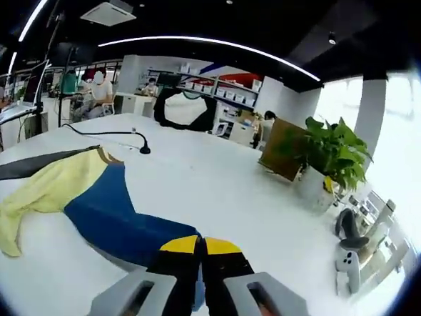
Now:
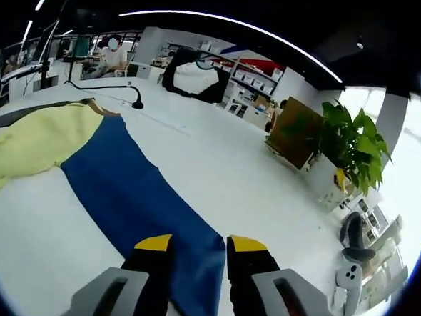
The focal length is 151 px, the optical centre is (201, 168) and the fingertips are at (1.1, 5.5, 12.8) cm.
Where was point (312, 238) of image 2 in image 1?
[309, 239]
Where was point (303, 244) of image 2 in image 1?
[302, 245]
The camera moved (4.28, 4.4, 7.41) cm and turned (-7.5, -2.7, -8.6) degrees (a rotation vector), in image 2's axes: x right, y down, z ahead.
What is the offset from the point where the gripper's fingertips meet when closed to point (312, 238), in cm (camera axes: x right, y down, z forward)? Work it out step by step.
Match in image 1: (309, 239)
Lens distortion: too large to triangulate
Depth ~ 23.0 cm
Right of the camera ~ 23.9 cm
Down from the camera ~ 15.1 cm
Offset = (right, down, depth) - fingertips = (23.9, 15.1, 23.0) - (1.1, 5.5, 12.8) = (22.8, 9.6, 10.2) cm
Is that point where the fingertips would close? no
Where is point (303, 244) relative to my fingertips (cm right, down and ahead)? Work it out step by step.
Match in image 1: (302, 245)
Lens distortion: too large to triangulate
Depth ~ 20.8 cm
Right of the camera ~ 19.3 cm
Down from the camera ~ 14.5 cm
Offset = (right, down, depth) - fingertips = (19.3, 14.5, 20.8) - (1.1, 5.5, 12.8) = (18.2, 9.0, 8.0) cm
Is that point where the fingertips would close? no
